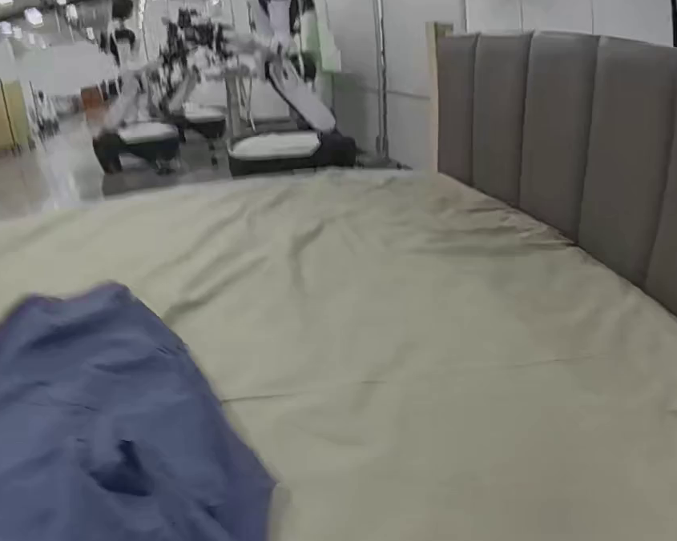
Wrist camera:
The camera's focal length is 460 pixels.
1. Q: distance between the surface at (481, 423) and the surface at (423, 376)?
around 6.5 centimetres
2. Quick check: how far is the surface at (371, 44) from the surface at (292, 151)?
around 151.0 centimetres
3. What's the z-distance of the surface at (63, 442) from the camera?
around 25.5 centimetres
